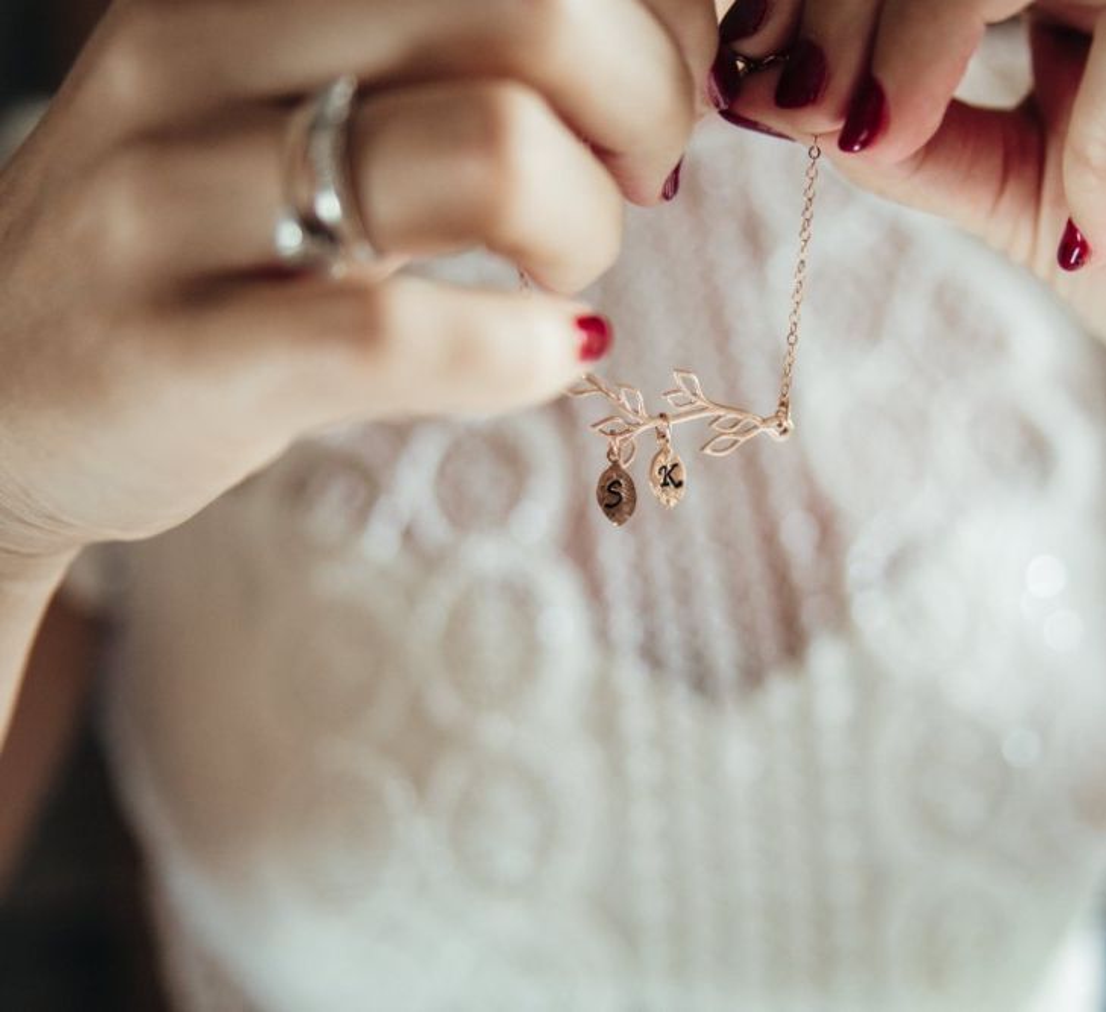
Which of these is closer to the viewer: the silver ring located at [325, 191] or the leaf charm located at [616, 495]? The silver ring
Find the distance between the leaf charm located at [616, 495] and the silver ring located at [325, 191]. Roughly 2.4 in
